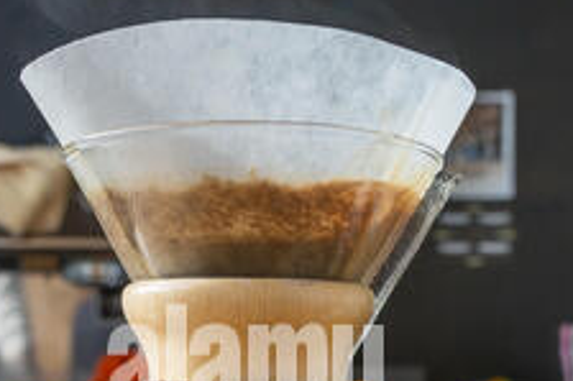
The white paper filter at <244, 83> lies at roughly 56.5 centimetres from the camera.
